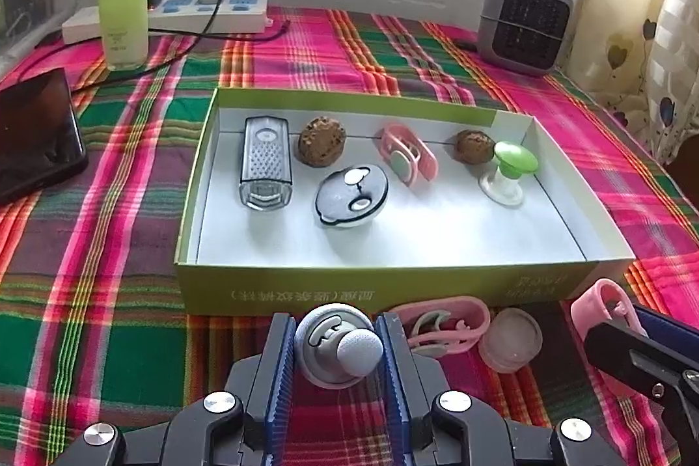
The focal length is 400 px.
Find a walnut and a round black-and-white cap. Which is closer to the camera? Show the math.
Walnut: pixel (322, 140), depth ~ 23.4 cm
Round black-and-white cap: pixel (353, 196), depth ~ 20.8 cm
Compare the depths: 20.8 < 23.4
Closer: round black-and-white cap
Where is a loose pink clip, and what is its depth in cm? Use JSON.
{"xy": [442, 325], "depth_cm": 17.4}
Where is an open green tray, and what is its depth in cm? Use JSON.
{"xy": [387, 286], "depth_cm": 16.3}
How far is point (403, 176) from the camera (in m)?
0.249
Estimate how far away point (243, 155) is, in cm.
21.4
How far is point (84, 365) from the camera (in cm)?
14.1
